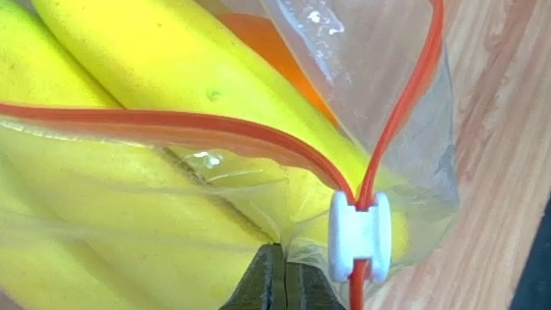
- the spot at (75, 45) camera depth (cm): 19
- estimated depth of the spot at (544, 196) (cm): 41
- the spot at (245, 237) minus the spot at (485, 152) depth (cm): -24
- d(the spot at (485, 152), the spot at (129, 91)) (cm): 29
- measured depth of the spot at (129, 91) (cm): 19
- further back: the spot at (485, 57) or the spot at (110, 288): spot at (485, 57)
